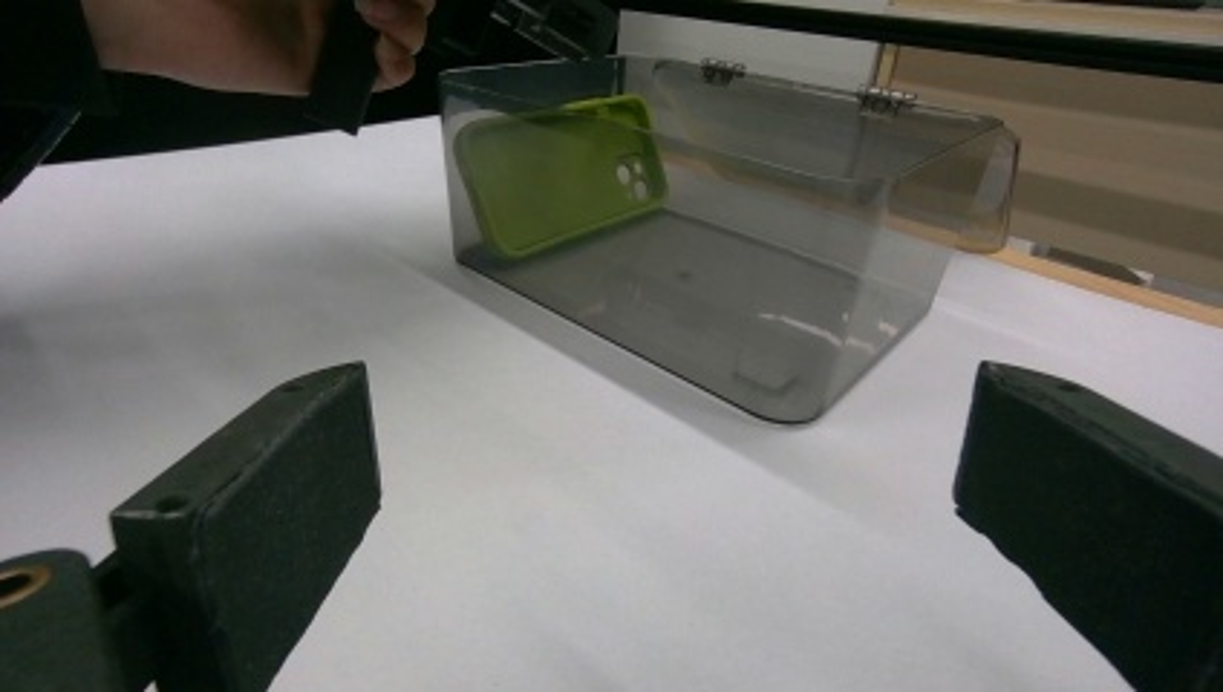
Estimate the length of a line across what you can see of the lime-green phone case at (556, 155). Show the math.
Physical size ~ 5.5 cm
Edge pixels: (543, 110), (580, 238)
Apparent size = sqrt((580 - 543)**2 + (238 - 110)**2) = 133 px
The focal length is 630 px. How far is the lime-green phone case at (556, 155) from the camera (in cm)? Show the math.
Distance from the camera = focal length * physical size / apparent size = 630 * 5.5 / 133 = 26.1 cm
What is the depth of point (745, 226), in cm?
21.9
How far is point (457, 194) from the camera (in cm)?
32.8
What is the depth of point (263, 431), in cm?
6.9
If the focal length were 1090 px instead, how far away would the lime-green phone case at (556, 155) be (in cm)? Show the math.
Distance from the camera = focal length * physical size / apparent size = 1090 * 5.5 / 133 = 45.1 cm
